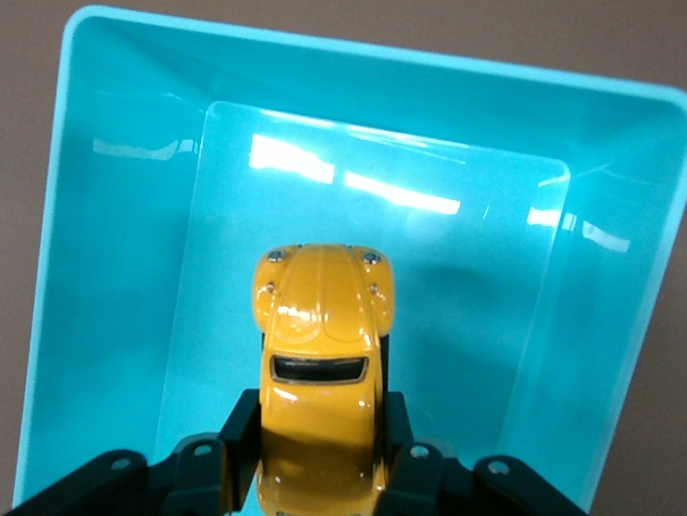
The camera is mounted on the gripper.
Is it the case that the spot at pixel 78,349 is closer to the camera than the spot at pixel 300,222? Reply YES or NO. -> YES
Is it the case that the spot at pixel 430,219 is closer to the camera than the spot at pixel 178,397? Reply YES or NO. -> YES
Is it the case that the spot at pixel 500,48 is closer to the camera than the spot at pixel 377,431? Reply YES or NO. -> NO
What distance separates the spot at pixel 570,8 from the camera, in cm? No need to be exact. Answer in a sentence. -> It's roughly 24 cm from the lens.
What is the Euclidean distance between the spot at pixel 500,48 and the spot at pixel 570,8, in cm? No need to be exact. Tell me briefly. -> roughly 4 cm
